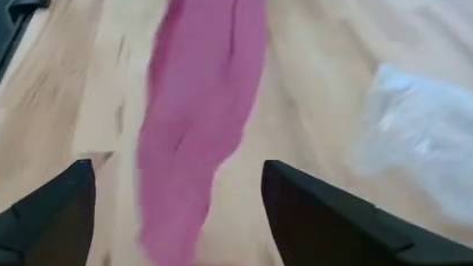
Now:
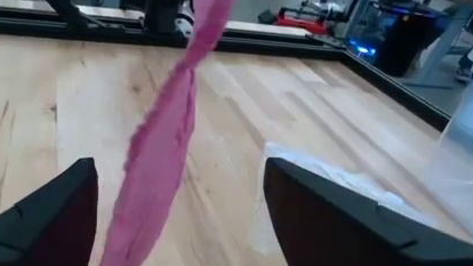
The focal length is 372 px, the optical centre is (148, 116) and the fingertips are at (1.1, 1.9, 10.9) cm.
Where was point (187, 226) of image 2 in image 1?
[283, 150]
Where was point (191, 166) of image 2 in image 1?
[293, 92]
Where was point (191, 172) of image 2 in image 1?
[293, 98]
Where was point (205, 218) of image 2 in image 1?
[304, 141]
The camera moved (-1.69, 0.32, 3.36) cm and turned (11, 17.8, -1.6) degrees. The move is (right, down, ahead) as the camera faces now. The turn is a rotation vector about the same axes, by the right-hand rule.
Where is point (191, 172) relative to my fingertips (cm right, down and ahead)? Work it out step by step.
Same point in image 1: (293, 98)
Lens distortion: small
Without the rotation = (293, 98) rotated by (-11, -17.8, 1.6) degrees = (171, 171)
Shift in x = 171 - 191 = -20 px
Pixels from centre = 171 - 148 = 23 px
Depth = (focal length · move right - pixels from centre · move ahead) / shift = (372 · (-1.69) - 23 · 3.36) / (-20) = (-628.68 - 77.28) / (-20) = -705.96 / (-20) = 35.3 cm
Right of the camera = (x - centre x) · depth / focal length = (191 - 148) · 35.3 / 372 = 4.1 cm
Down from the camera = (y - centre y) · depth / focal length = (172 - 116) · 35.3 / 372 = 5.3 cm
Offset = (right, down, depth) - fingertips = (4.1, 5.3, 35.3) - (1.1, 1.9, 10.9) = (3.0, 3.4, 24.4) cm
Would the fingertips close on that exact spot? no
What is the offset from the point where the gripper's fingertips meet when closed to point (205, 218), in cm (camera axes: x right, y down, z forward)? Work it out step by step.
Same point in image 1: (304, 141)
Lens distortion: small
Without the rotation = (304, 141) rotated by (-11, -17.8, 1.6) degrees = (181, 213)
Shift in x = 181 - 205 = -24 px
Pixels from centre = 181 - 148 = 33 px
Depth = (focal length · move right - pixels from centre · move ahead) / shift = (372 · (-1.69) - 33 · 3.36) / (-24) = (-628.68 - 110.88) / (-24) = -739.56 / (-24) = 30.8 cm
Right of the camera = (x - centre x) · depth / focal length = (205 - 148) · 30.8 / 372 = 4.7 cm
Down from the camera = (y - centre y) · depth / focal length = (218 - 116) · 30.8 / 372 = 8.4 cm
Offset = (right, down, depth) - fingertips = (4.7, 8.4, 30.8) - (1.1, 1.9, 10.9) = (3.6, 6.5, 19.9) cm
Would the fingertips close on that exact spot? no
